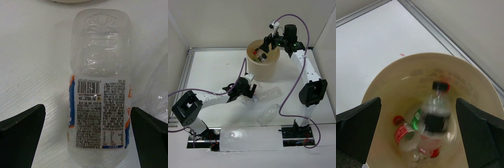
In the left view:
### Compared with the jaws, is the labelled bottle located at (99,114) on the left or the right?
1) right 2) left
1)

